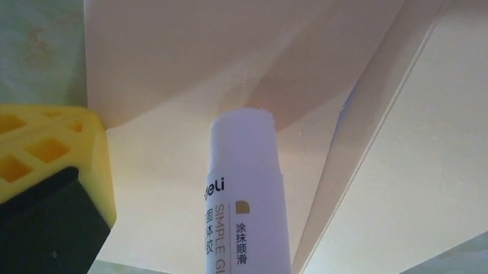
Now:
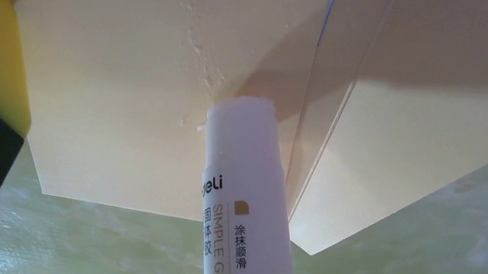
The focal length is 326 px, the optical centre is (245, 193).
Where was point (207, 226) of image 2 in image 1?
moved
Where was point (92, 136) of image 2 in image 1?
[156, 216]
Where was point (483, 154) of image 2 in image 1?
[459, 230]
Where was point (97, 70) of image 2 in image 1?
[172, 172]
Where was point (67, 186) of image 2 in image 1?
[126, 253]
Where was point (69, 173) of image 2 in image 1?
[130, 244]
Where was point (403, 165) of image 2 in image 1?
[399, 238]
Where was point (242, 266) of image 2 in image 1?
moved
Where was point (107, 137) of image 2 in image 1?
[169, 218]
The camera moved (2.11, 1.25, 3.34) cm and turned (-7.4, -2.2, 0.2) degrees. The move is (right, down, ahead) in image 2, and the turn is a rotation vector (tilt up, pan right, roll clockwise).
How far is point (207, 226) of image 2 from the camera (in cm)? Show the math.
In image 1: it moved, so can't triangulate
Depth ≈ 8.9 cm
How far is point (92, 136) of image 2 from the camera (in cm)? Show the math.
In image 1: (156, 216)
Lens distortion: small
Without the rotation = (156, 216) rotated by (7.4, 2.2, -0.2) degrees = (169, 174)
Parallax in x = 169 − 92 = 77 px
Pixels from centre = 169 − 245 = -76 px
Depth = (focal length × move right − pixels from centre × move ahead) / parallax = (326 × 2.11 − (-76) × 3.34) / 77 = (687.86 − (-253.84)) / 77 = 941.7 / 77 = 12.2 cm
